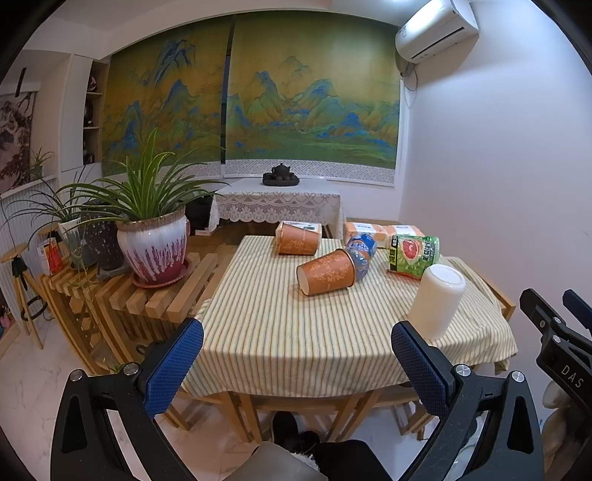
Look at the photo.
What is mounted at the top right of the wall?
A white air conditioner
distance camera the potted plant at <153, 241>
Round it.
36 cm
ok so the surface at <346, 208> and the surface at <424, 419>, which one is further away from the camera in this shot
the surface at <346, 208>
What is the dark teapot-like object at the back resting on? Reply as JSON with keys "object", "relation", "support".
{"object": "dark teapot-like object", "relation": "on", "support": "table with a white lace cloth"}
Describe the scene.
A robot with two dark gripper arms faces an indoor table covered with a striped cloth, on which several containers stand or lie on their sides. Potted plants with long green leaves sit on a slatted wooden surface to the left. Behind, large blinds with a blue and green mountain landscape cover the windows.
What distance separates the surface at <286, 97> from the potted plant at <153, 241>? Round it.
173 cm
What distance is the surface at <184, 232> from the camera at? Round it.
42 cm
